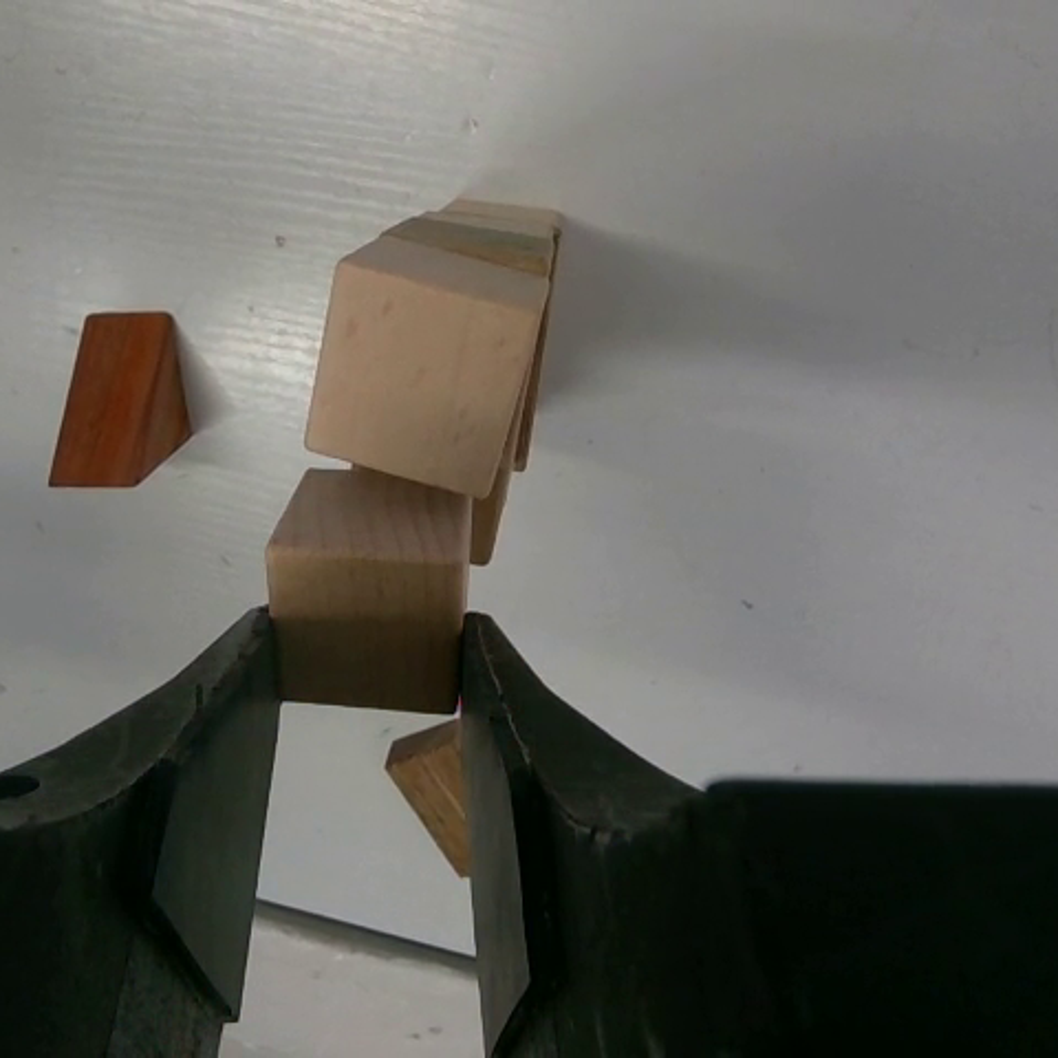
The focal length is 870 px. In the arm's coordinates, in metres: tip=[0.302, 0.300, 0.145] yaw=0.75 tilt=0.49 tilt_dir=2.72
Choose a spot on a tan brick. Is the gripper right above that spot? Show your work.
Tan brick: at (433, 790)
Spot straight below the gripper: (370, 632)
Error right in the image ≈ -0.009 m, ignoring height (the point only appears right of the landing spot because of the viewpoint)
Error up in the image ≈ -0.142 m
Image right, in the arm's axes = (cos(yaw), sin(yaw)) = (cos(0.75), sin(0.75)) = (0.732, 0.682)
Image up, in the arm's axes = (-sin(yaw), cos(yaw)) = (-0.682, 0.732)
Move = error right × image right + error up × image up = -0.009 × (0.732, 0.682) + (-0.142) × (-0.682, 0.732) = (0.090, -0.110) m
Target = tip + move = (0.302, 0.300) + (0.090, -0.110) = (0.392, 0.190) m
Distance to move = √(0.090² + (-0.110)²) = 0.142 m
Lined up (within 0.02 m)? 0.142 ≥ 0.02, so no
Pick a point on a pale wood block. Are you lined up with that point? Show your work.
Pale wood block: at (366, 591)
Spot straight below the gripper: (370, 632)
Error right in the image ≈ 0.004 m
Error up in the image ≈ 0.016 m
Image right, in the arm's axes = (cos(yaw), sin(yaw)) = (cos(0.75), sin(0.75)) = (0.732, 0.682)
Image up, in the arm's axes = (-sin(yaw), cos(yaw)) = (-0.682, 0.732)
Move = error right × image right + error up × image up = 0.004 × (0.732, 0.682) + 0.016 × (-0.682, 0.732) = (-0.008, 0.014) m
Target = tip + move = (0.302, 0.300) + (-0.008, 0.014) = (0.294, 0.314) m
Distance to move = √((-0.008)² + 0.014²) = 0.016 m
Lined up (within 0.02 m)? 0.016 < 0.02, so yes
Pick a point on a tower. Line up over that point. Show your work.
Tower: at (428, 364)
Spot straight below the gripper: (370, 632)
Error right in the image ≈ 0.010 m
Error up in the image ≈ 0.048 m
Image right, in the arm's axes = (cos(yaw), sin(yaw)) = (cos(0.75), sin(0.75)) = (0.732, 0.682)
Image up, in the arm's axes = (-sin(yaw), cos(yaw)) = (-0.682, 0.732)
Move = error right × image right + error up × image up = 0.010 × (0.732, 0.682) + 0.048 × (-0.682, 0.732) = (-0.025, 0.042) m
Target = tip + move = (0.302, 0.300) + (-0.025, 0.042) = (0.277, 0.342) m
Distance to move = √((-0.025)² + 0.042²) = 0.049 m
Lined up to begin with (within 0.02 m)? 0.049 ≥ 0.02, so no
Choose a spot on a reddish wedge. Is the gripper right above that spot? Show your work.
Reddish wedge: at (122, 402)
Spot straight below the gripper: (370, 632)
Error right in the image ≈ -0.104 m
Error up in the image ≈ 0.003 m
Image right, in the arm's axes = (cos(yaw), sin(yaw)) = (cos(0.75), sin(0.75)) = (0.732, 0.682)
Image up, in the arm's axes = (-sin(yaw), cos(yaw)) = (-0.682, 0.732)
Move = error right × image right + error up × image up = -0.104 × (0.732, 0.682) + 0.003 × (-0.682, 0.732) = (-0.078, -0.069) m
Target = tip + move = (0.302, 0.300) + (-0.078, -0.069) = (0.224, 0.231) m
Distance to move = √((-0.078)² + (-0.069)²) = 0.104 m
Lined up (within 0.02 m)? 0.104 ≥ 0.02, so no
